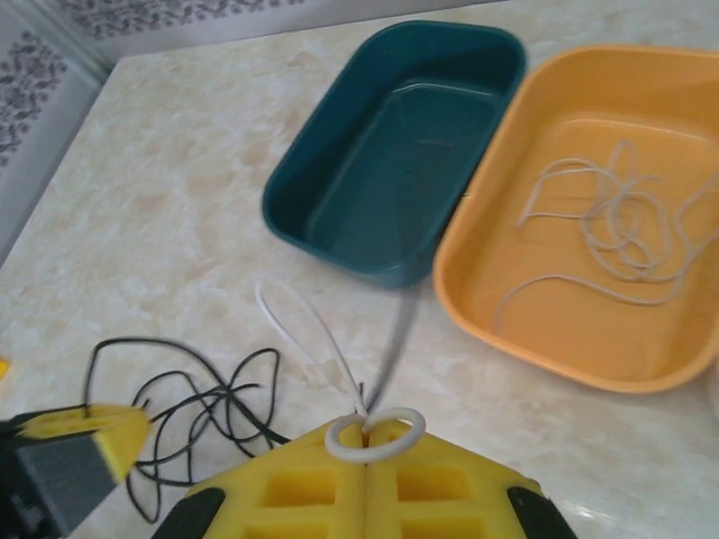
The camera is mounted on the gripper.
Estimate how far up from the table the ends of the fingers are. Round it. Around 0.24m.
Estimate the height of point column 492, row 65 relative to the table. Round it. Around 0.03m.
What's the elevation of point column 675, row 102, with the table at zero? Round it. Around 0.03m.
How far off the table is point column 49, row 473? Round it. Around 0.15m.
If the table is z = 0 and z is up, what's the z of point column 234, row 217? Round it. Around 0.00m.
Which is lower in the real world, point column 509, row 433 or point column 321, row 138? Point column 509, row 433.
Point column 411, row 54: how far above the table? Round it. Around 0.04m.
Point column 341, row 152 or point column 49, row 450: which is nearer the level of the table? Point column 341, row 152.
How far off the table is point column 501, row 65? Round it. Around 0.04m.
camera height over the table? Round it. Around 0.34m.
